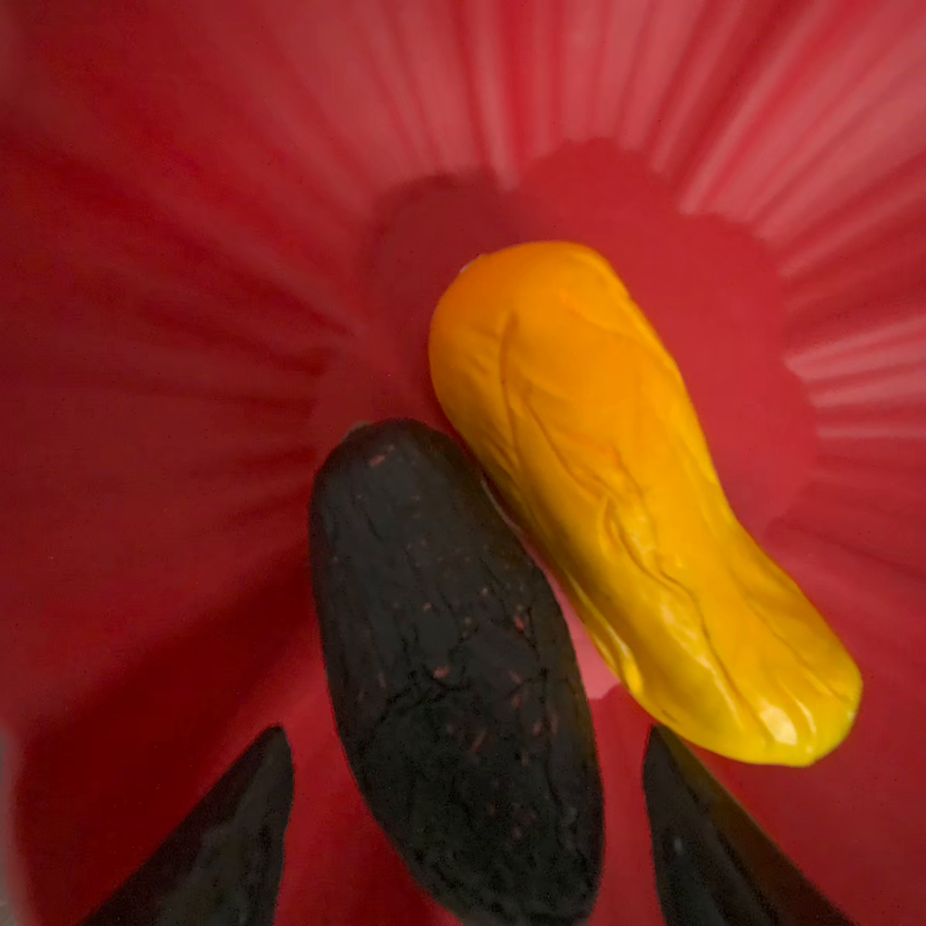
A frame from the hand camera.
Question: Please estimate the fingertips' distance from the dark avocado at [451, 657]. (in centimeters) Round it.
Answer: 2

